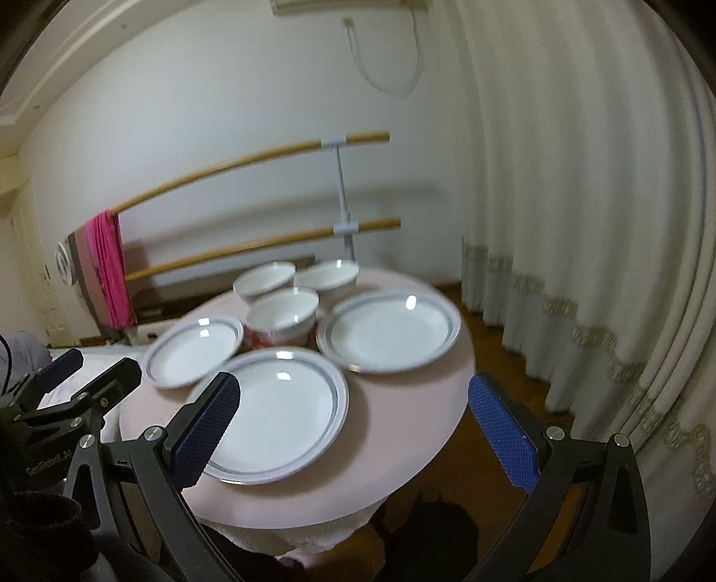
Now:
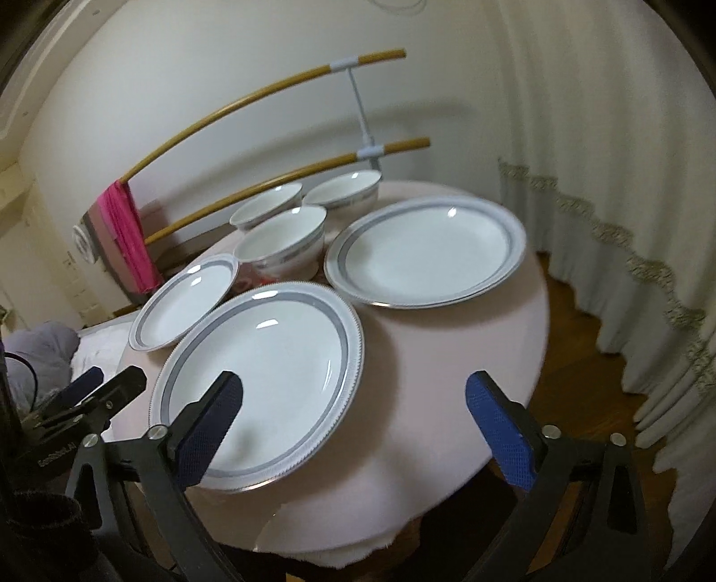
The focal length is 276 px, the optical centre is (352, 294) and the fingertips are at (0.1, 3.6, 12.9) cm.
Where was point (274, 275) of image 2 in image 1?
[273, 340]
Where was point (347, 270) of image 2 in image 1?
[332, 342]
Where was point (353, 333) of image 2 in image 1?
[341, 387]
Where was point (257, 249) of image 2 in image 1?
[264, 319]
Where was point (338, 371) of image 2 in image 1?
[330, 412]
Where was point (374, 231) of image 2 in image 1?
[353, 313]
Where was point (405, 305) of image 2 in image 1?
[373, 370]
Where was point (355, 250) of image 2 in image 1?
[338, 327]
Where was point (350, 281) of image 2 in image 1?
[334, 350]
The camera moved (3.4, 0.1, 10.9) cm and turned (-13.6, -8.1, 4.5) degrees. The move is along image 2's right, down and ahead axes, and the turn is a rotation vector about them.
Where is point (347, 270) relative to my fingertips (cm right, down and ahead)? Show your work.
Same point in image 1: (332, 342)
Lens distortion: small
With the camera's turn undone = (332, 342) rotated by (13.6, 8.1, -4.5) degrees = (372, 276)
Parallax in x = 372 - 347 = 25 px
Pixels from centre = 372 - 352 = 20 px
Depth = (focal length * move right - pixels from centre * move ahead) / parallax = (276 * 3.4 - 20 * 10.9) / 25 = (938.4 - 218) / 25 = 720.4 / 25 = 28.8 cm
Right of the camera = (x - centre x) * depth / focal length = (347 - 352) * 28.8 / 276 = -0.5 cm
Down from the camera = (y - centre y) * depth / focal length = (270 - 294) * 28.8 / 276 = -2.5 cm
Offset = (right, down, depth) - fingertips = (-0.5, -2.5, 28.8) - (0.1, 3.6, 12.9) = (-0.6, -6.1, 15.9) cm
Between the fingers? no
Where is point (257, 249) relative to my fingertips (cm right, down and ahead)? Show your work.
Same point in image 1: (264, 319)
Lens distortion: small
With the camera's turn undone = (264, 319) rotated by (13.6, 8.1, -4.5) degrees = (305, 259)
Parallax in x = 305 - 257 = 48 px
Pixels from centre = 305 - 352 = -47 px
Depth = (focal length * move right - pixels from centre * move ahead) / parallax = (276 * 3.4 - (-47) * 10.9) / 48 = (938.4 - (-512.3)) / 48 = 1450.7 / 48 = 30.2 cm
Right of the camera: about -10.9 cm
Down from the camera: about -5.2 cm
Offset = (right, down, depth) - fingertips = (-10.9, -5.2, 30.2) - (0.1, 3.6, 12.9) = (-11.0, -8.8, 17.3) cm
Between the fingers? no
